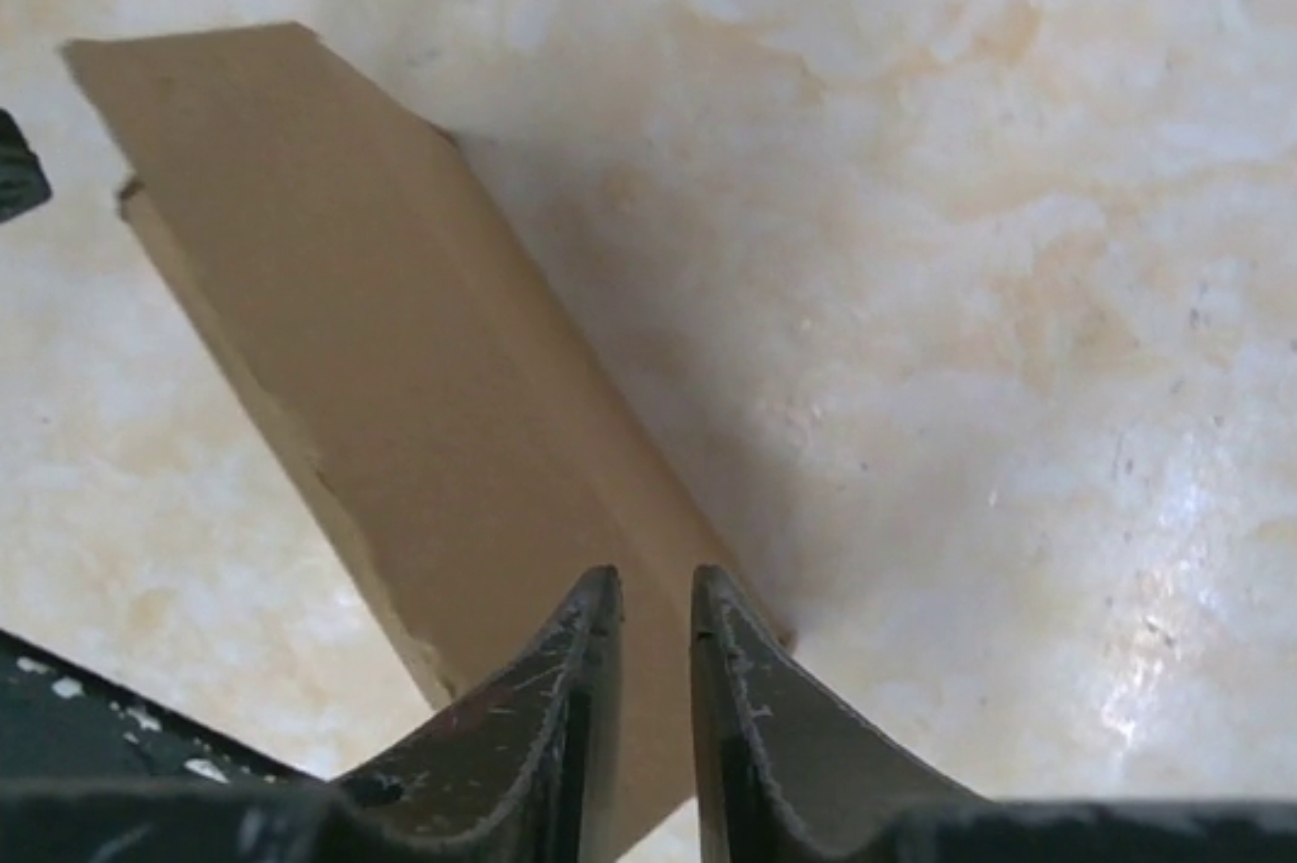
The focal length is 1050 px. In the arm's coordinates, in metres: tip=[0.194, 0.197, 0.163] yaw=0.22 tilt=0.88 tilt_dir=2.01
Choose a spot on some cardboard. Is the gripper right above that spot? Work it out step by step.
Cardboard: pixel (437, 408)
Spot straight below the gripper: (802, 503)
Error right in the image ≈ -0.055 m
Error up in the image ≈ 0.026 m
Image right, in the arm's axes = (cos(yaw), sin(yaw)) = (cos(0.22), sin(0.22)) = (0.976, 0.218)
Image up, in the arm's axes = (-sin(yaw), cos(yaw)) = (-0.218, 0.976)
Move = error right · image right + error up · image up = -0.055 · (0.976, 0.218) + 0.026 · (-0.218, 0.976) = (-0.059, 0.013) m
New position = tip + move = (0.194, 0.197) + (-0.059, 0.013) = (0.135, 0.210) m
Distance to move = √((-0.059)² + 0.013²) = 0.060 m
Lined up (within 0.02 m)? 0.060 ≥ 0.02, so no
